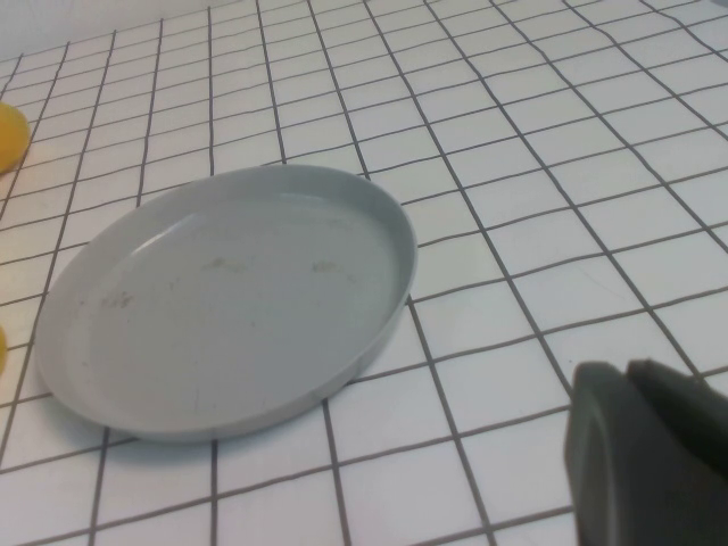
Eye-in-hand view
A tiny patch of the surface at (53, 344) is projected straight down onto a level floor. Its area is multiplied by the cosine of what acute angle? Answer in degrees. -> 51
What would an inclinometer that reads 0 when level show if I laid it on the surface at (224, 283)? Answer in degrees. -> 1
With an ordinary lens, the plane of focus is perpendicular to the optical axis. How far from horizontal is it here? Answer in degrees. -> 50
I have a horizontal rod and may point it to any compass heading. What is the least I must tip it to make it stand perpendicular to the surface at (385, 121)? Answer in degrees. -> 90
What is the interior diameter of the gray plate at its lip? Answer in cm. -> 18
